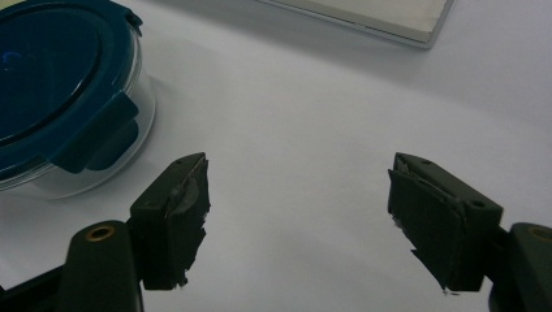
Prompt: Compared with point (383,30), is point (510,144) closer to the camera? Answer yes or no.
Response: yes

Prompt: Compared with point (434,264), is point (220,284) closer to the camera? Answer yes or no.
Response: no

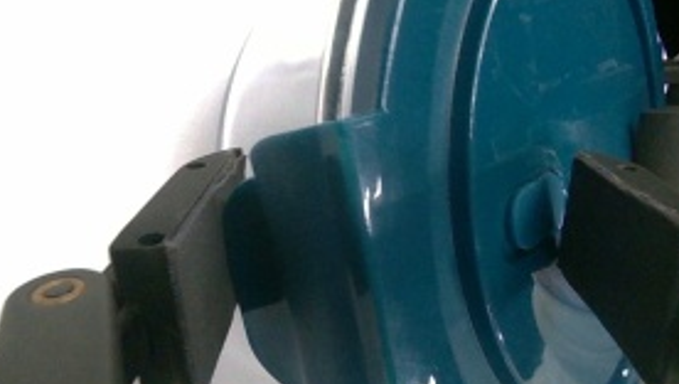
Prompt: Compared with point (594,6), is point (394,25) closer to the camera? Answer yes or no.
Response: yes

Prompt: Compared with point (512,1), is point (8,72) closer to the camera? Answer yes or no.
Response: no

